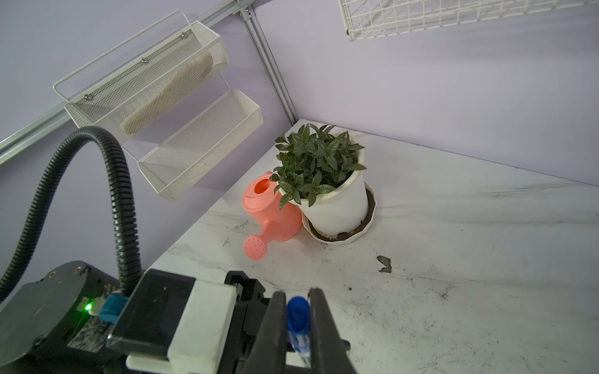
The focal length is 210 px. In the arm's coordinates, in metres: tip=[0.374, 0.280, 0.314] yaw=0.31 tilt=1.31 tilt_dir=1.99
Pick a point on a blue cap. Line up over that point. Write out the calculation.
Blue cap: pixel (298, 307)
Where the gripper would land: below the picture
Offset right in the picture ≈ 0.005 m
Offset up in the picture ≈ -0.006 m, ignoring height (the point only appears above the landing spot because of the viewpoint)
Picture right, in the arm's axes = (cos(yaw), sin(yaw)) = (cos(0.31), sin(0.31)) = (0.952, 0.305)
Picture up, in the arm's axes = (-sin(yaw), cos(yaw)) = (-0.305, 0.952)
Move = offset right × picture right + offset up × picture up = 0.005 × (0.952, 0.305) + (-0.006) × (-0.305, 0.952) = (0.007, -0.004) m
Goal = tip + move = (0.374, 0.280) + (0.007, -0.004) = (0.381, 0.276) m
Distance to move = √(0.007² + (-0.004)²) = 0.008 m
Lined up before the move (within 0.02 m)? 0.008 < 0.02, so yes
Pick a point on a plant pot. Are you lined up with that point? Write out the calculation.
Plant pot: pixel (338, 212)
Where the gripper would land: below the picture
Offset right in the picture ≈ -0.003 m
Offset up in the picture ≈ 0.203 m
Picture right, in the arm's axes = (cos(yaw), sin(yaw)) = (cos(0.31), sin(0.31)) = (0.952, 0.305)
Picture up, in the arm's axes = (-sin(yaw), cos(yaw)) = (-0.305, 0.952)
Move = offset right × picture right + offset up × picture up = -0.003 × (0.952, 0.305) + 0.203 × (-0.305, 0.952) = (-0.065, 0.192) m
Goal = tip + move = (0.374, 0.280) + (-0.065, 0.192) = (0.309, 0.472) m
Distance to move = √((-0.065)² + 0.192²) = 0.203 m
Lined up (within 0.02 m)? 0.203 ≥ 0.02, so no
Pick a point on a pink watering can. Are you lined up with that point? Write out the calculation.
Pink watering can: pixel (279, 222)
Where the gripper would land: below the picture
Offset right in the picture ≈ -0.129 m
Offset up in the picture ≈ 0.236 m
Picture right, in the arm's axes = (cos(yaw), sin(yaw)) = (cos(0.31), sin(0.31)) = (0.952, 0.305)
Picture up, in the arm's axes = (-sin(yaw), cos(yaw)) = (-0.305, 0.952)
Move = offset right × picture right + offset up × picture up = -0.129 × (0.952, 0.305) + 0.236 × (-0.305, 0.952) = (-0.195, 0.185) m
Goal = tip + move = (0.374, 0.280) + (-0.195, 0.185) = (0.179, 0.465) m
Distance to move = √((-0.195)² + 0.185²) = 0.269 m
Lined up (within 0.02 m)? 0.269 ≥ 0.02, so no
